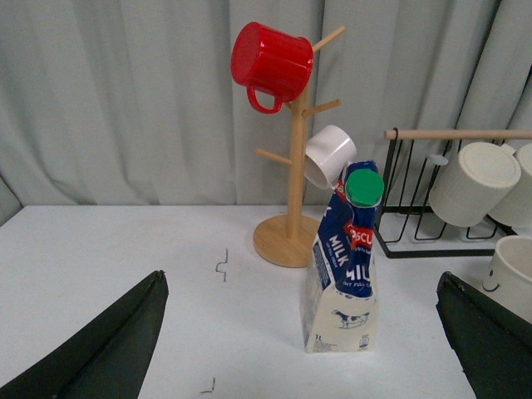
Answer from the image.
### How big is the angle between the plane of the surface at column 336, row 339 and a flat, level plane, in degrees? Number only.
80

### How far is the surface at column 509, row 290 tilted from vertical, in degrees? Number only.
6

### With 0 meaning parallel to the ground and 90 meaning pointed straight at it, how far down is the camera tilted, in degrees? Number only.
31

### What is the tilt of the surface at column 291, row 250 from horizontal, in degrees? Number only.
2

